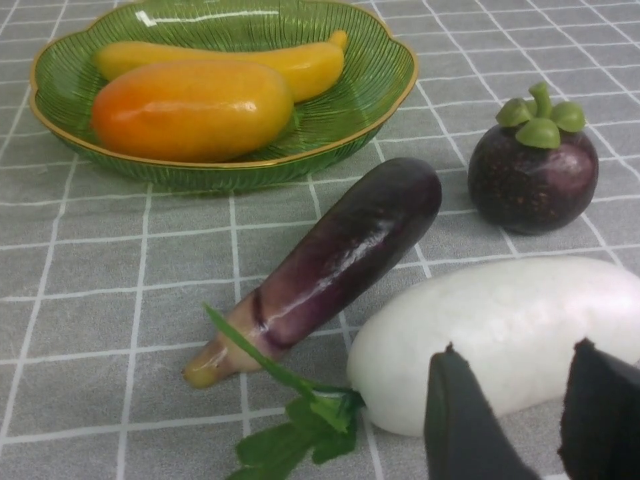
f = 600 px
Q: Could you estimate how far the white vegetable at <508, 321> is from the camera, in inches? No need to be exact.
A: ~8 in
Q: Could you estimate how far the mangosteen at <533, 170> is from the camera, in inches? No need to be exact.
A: ~12 in
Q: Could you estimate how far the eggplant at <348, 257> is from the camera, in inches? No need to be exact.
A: ~11 in
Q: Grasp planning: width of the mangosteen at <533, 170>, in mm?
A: ~62 mm
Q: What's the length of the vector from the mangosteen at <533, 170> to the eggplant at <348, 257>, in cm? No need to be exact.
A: ~10 cm
